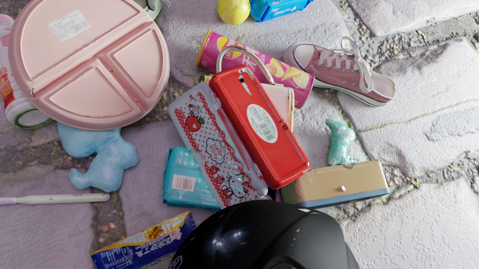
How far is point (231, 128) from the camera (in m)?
0.488
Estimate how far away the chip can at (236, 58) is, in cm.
63.4
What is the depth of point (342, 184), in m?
0.543
